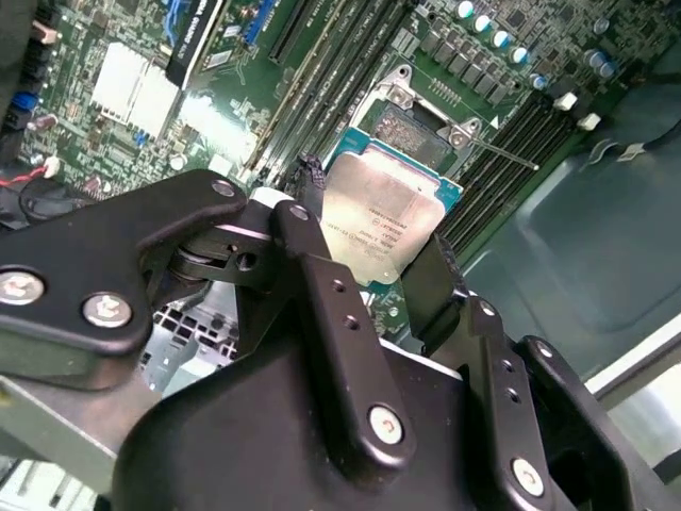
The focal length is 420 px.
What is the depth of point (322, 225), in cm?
15.2
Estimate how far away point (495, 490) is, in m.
0.066
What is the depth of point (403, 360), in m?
0.091
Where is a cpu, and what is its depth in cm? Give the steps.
Pixel: (380, 216)
Edges: (325, 183), (425, 244)
Span in the image = sqrt((425 - 325)^2 + (244 - 183)^2) = 117 px
Actual span ≈ 4.3 cm
Distance = focal length * actual span / span in the image = 420 * 4.3 / 117 = 15.4 cm
